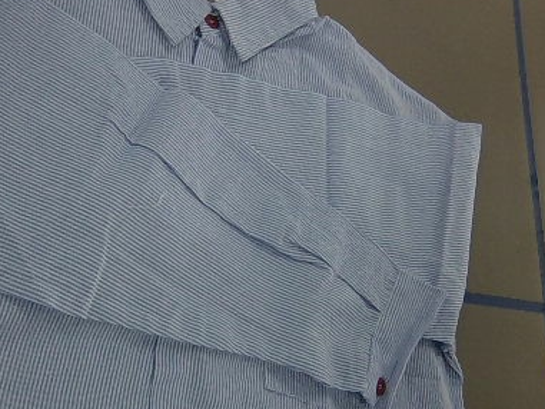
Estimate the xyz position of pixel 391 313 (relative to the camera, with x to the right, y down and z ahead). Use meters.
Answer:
(0.093, 0.086, 0.530)

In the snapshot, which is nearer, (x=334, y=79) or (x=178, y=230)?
(x=178, y=230)

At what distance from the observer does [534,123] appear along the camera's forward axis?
72.4 centimetres

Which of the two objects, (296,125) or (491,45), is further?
(491,45)

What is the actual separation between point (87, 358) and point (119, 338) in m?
0.02

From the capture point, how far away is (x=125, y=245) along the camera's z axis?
0.43 m

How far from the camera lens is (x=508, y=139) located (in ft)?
2.27

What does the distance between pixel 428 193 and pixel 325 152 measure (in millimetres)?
111

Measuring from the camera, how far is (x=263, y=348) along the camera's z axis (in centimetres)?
46.3

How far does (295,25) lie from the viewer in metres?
0.56

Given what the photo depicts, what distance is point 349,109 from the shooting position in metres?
0.58

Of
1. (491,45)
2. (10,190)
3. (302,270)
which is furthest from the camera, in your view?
(491,45)

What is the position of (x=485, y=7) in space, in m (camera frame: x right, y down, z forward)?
(0.223, -0.207, 0.731)

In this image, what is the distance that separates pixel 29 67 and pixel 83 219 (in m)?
0.11

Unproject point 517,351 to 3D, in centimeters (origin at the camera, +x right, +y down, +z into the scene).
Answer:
(22.1, 13.3, 61.8)

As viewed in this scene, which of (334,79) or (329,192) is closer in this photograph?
(329,192)

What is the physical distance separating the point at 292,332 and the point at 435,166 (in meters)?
0.23

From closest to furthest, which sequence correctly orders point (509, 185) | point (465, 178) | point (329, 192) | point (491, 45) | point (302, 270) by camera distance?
point (302, 270)
point (329, 192)
point (465, 178)
point (509, 185)
point (491, 45)

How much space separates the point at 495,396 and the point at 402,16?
0.36m

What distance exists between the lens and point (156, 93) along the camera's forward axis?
47.4cm

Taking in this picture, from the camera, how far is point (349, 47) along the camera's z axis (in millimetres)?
597

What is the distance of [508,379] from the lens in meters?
0.60

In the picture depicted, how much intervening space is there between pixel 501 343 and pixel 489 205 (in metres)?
0.13
